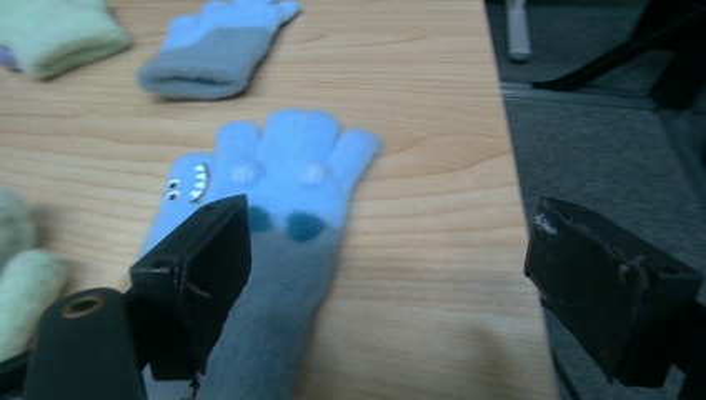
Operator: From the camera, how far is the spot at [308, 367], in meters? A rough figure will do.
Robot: 0.11
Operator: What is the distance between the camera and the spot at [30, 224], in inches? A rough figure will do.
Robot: 6
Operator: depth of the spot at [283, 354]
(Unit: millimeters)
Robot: 103
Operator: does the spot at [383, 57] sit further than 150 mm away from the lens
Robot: yes
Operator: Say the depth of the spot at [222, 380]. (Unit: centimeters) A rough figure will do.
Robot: 10
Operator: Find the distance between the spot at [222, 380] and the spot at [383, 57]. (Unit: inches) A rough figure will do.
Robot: 8
